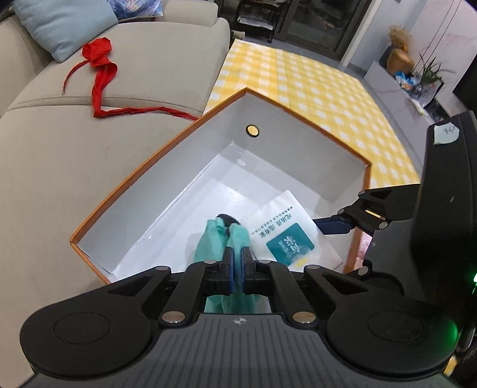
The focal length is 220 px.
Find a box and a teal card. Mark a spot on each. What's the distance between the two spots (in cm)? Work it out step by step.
Box: pixel (214, 169), depth ≈ 34.9 cm
Teal card: pixel (292, 243), depth ≈ 21.0 cm
Gap in the image plane ≈ 12.8 cm
Depth gap = 34.9 − 21.0 = 13.9 cm
Straight-line distance = √(gap in the image plane² + depth gap²) = √(12.8² + 13.9²) = 18.9 cm
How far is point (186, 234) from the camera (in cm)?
28.2
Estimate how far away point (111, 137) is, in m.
0.332
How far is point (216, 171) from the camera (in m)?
0.347
